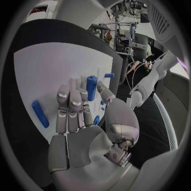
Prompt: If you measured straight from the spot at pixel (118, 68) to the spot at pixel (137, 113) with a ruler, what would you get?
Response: ~1358 mm

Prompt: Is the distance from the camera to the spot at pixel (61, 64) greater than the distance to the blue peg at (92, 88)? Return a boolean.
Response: false

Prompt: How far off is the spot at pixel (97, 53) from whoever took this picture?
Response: ~168 mm

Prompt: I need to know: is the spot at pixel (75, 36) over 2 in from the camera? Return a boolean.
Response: true

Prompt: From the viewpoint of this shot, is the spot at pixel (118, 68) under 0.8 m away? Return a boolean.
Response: true

